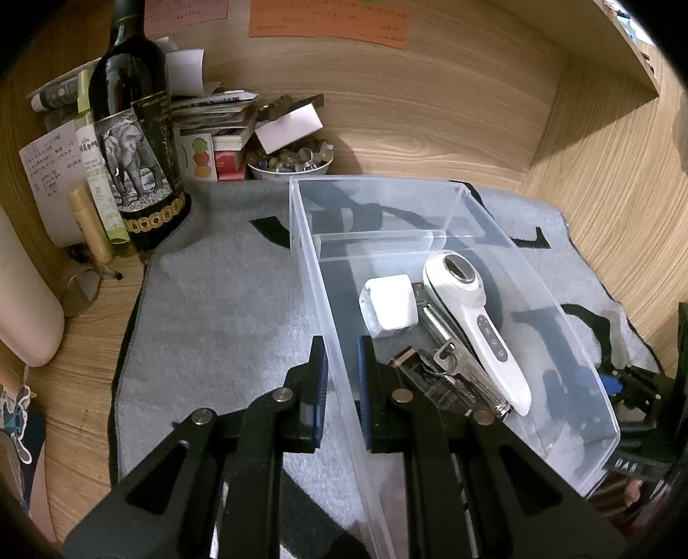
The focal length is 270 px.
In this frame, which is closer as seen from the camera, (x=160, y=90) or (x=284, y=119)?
(x=160, y=90)

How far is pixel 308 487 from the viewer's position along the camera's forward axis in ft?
0.379

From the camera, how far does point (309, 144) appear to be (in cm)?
30.1

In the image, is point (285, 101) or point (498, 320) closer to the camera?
point (498, 320)

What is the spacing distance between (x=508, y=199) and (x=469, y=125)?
138 millimetres

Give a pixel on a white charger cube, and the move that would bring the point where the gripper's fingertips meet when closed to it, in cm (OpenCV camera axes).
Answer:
(389, 305), offset (2.9, -1.8, 3.7)

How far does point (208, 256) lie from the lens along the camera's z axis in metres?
0.215

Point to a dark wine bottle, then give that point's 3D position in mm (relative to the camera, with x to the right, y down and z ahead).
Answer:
(137,142), at (-149, -99, 128)

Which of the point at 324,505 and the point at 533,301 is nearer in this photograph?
the point at 324,505

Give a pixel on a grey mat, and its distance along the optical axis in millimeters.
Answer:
(215,301), 192 millimeters

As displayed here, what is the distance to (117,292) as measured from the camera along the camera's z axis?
18.9cm

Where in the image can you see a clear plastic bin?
(430, 202)

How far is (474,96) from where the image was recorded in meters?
0.304

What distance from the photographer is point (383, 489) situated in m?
0.118

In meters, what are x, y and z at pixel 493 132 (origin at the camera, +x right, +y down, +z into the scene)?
(0.259, -0.254, 0.352)

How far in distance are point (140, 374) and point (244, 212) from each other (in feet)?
0.604

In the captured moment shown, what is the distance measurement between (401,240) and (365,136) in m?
0.195

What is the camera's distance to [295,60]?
247 millimetres

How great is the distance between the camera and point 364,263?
0.240 m

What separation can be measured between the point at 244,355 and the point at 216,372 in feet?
0.079

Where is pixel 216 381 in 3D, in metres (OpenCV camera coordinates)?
(-0.084, 0.068, 0.151)
